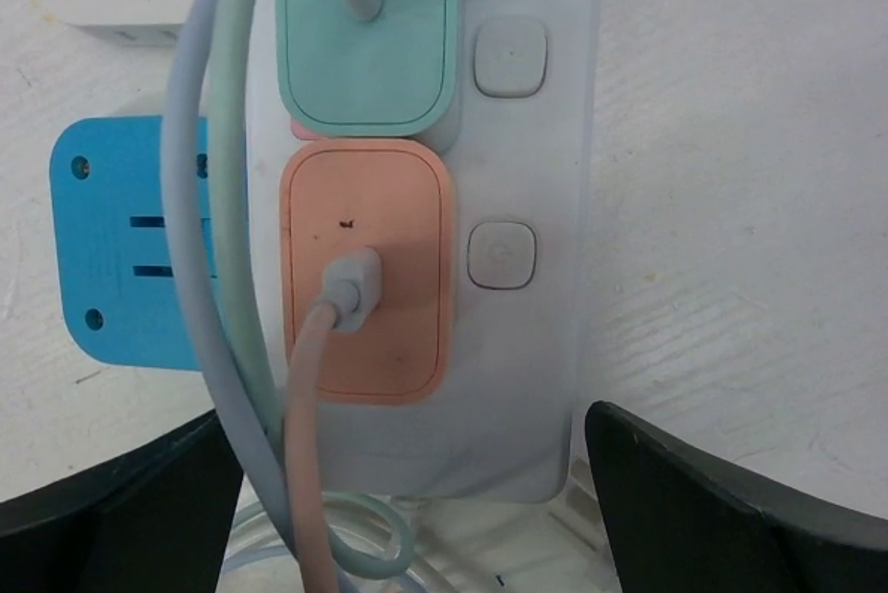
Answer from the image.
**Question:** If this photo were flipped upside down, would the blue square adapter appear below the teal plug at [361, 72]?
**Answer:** no

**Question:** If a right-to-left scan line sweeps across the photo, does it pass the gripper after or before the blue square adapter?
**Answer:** before

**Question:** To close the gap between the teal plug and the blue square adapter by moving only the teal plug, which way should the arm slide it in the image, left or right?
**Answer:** left

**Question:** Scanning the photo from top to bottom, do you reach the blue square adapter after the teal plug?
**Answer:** yes

